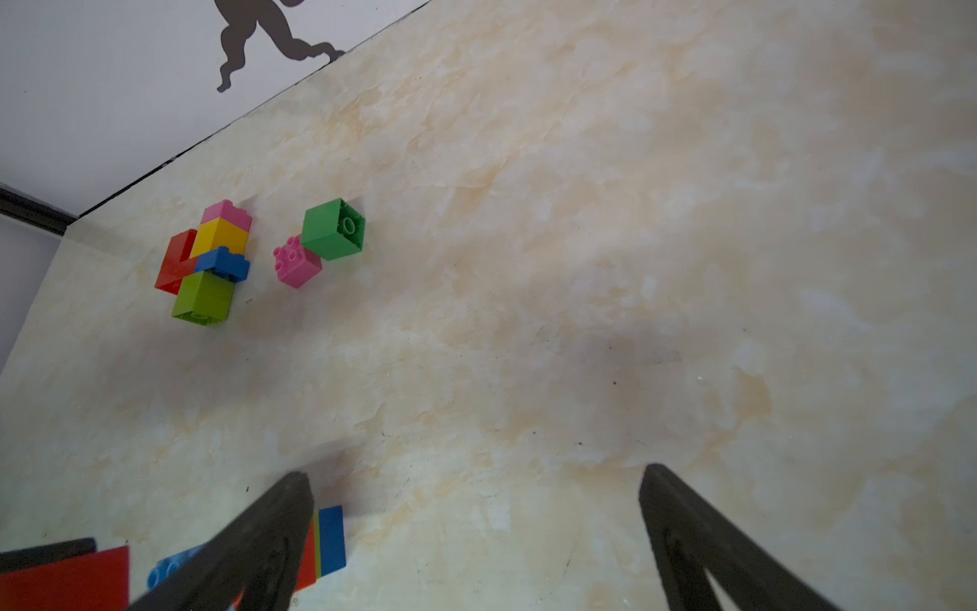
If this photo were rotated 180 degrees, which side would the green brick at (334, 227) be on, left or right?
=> right
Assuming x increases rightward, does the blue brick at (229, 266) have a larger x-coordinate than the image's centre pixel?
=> no
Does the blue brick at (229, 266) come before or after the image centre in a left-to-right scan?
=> before
